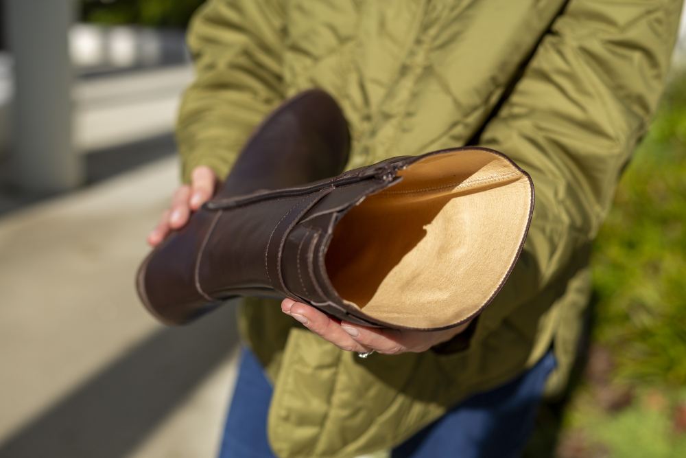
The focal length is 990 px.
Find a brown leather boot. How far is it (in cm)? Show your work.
Pixel: (346, 228)
Endpoints: (151, 253), (529, 220)
Apparent size = sqrt((529 - 151)^2 + (253 - 220)^2) = 379 px
Physical size ≈ 23.0 cm
Distance = focal length * physical size / apparent size = 990 * 23.0 / 379 = 60.1 cm
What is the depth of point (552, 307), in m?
0.75
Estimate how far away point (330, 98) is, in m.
0.76
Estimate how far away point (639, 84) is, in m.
0.66
